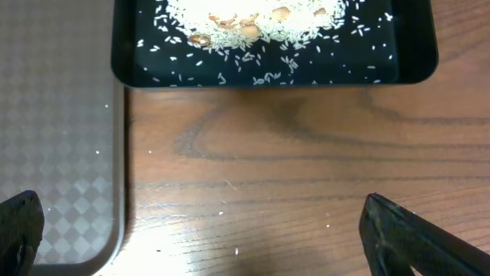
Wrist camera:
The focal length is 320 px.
For the fingers to line up with the black tray at <320, 61>, the hand should shift 11 cm to the right.
